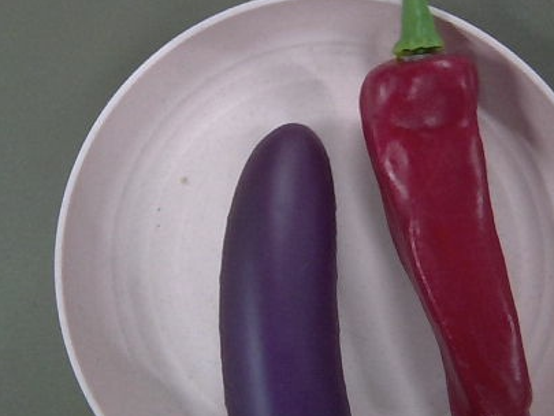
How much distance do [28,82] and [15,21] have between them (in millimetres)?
27

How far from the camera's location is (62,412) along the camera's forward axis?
10.64 inches

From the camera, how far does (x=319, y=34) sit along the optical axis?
9.67 inches

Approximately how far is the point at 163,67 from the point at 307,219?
3.26 inches

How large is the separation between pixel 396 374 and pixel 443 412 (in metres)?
0.023

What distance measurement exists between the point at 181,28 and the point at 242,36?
3.4cm

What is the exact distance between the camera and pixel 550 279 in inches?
9.27

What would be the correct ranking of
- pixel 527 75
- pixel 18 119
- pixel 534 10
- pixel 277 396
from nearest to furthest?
pixel 277 396
pixel 527 75
pixel 534 10
pixel 18 119

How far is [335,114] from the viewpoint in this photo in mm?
252

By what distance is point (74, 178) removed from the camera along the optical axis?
24.1cm

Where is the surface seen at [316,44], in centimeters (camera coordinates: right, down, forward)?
(1.6, -6.5, 24.8)

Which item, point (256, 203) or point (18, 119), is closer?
point (256, 203)

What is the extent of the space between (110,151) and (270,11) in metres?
0.081

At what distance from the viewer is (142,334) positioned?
0.837 feet

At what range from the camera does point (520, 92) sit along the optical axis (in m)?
0.229

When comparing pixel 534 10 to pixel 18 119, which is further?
pixel 18 119

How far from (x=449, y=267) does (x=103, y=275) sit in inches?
5.19

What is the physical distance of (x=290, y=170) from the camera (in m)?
0.214

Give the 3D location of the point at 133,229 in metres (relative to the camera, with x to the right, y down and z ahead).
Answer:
(-0.057, 0.008, 0.256)

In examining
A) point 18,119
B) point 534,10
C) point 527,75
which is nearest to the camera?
point 527,75

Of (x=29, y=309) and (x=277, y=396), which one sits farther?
(x=29, y=309)

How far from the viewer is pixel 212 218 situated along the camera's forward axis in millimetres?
257

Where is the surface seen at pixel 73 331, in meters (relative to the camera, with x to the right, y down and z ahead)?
(-0.076, 0.046, 0.242)
